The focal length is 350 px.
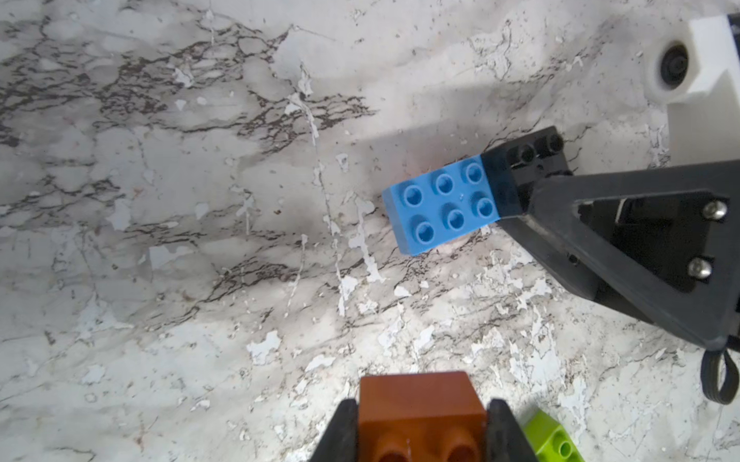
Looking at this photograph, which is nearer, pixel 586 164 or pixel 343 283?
pixel 343 283

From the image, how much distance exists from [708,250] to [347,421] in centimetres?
13.0

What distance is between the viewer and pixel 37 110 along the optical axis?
167 millimetres

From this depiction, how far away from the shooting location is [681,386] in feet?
0.764

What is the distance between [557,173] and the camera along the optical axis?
0.483 feet

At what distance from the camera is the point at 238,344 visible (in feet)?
0.590

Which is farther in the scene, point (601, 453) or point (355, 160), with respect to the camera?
point (601, 453)

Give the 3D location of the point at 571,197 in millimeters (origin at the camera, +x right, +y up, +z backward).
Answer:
(78, 12, -125)

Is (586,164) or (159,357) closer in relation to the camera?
(159,357)

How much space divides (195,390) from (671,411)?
309 mm

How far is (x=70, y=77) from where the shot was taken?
169mm

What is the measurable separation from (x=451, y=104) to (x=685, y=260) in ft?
0.449

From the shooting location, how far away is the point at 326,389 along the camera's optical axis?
0.187 meters

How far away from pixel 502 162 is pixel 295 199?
104mm

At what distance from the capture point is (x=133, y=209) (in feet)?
0.567

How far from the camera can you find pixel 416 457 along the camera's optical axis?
83 mm

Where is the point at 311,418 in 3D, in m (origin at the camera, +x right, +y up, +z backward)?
(-0.028, -0.089, -0.185)
